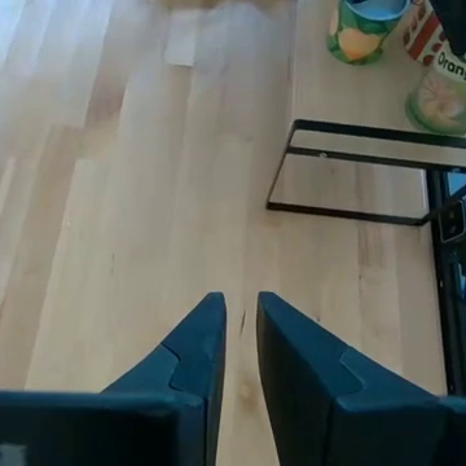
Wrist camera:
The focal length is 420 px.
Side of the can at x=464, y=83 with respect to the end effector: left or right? Right
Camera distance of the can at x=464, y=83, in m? Roughly 0.342 m
